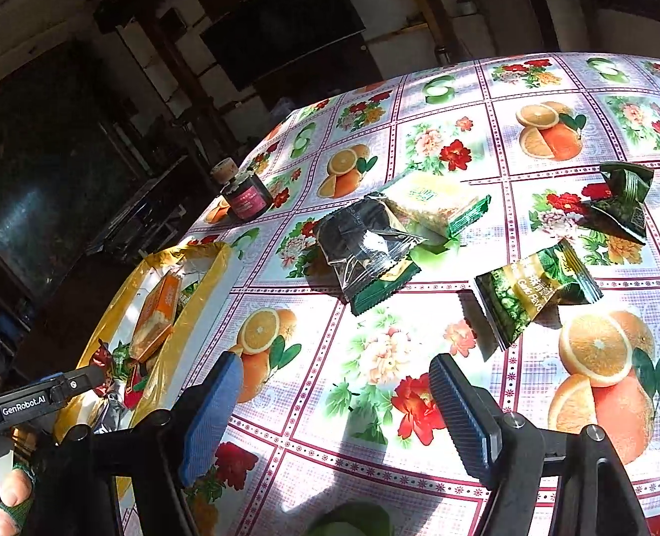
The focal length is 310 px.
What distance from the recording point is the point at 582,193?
18.6 centimetres

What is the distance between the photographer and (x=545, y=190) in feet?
0.68

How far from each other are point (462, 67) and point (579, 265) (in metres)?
0.38

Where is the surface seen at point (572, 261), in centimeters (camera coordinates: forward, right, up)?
(13.9, 14.3, 0.5)

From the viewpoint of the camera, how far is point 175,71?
2.31m

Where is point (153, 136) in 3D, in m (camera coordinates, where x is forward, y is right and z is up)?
(2.903, -2.049, 1.536)

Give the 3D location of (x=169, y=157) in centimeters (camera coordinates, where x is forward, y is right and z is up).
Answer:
(300.9, -182.8, 127.1)

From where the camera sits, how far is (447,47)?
5.195 ft

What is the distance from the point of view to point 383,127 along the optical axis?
0.37m

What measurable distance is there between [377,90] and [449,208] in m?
0.34

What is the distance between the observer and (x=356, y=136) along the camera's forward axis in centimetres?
39.5

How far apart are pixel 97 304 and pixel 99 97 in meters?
2.33

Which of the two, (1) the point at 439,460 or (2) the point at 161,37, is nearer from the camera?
(1) the point at 439,460

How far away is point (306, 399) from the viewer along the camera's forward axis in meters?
0.19

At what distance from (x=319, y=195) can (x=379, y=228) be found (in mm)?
183

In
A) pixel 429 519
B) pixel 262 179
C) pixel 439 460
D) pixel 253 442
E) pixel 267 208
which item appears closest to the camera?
pixel 429 519

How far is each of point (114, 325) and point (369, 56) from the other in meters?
2.39

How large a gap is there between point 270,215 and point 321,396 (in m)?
0.28

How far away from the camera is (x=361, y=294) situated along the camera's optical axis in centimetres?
22.0

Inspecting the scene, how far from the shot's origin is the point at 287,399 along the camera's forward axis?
19.3 cm

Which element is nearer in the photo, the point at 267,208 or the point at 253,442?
the point at 253,442

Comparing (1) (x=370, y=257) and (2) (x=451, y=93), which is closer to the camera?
(1) (x=370, y=257)

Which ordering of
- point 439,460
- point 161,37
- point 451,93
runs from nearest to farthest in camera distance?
point 439,460
point 451,93
point 161,37
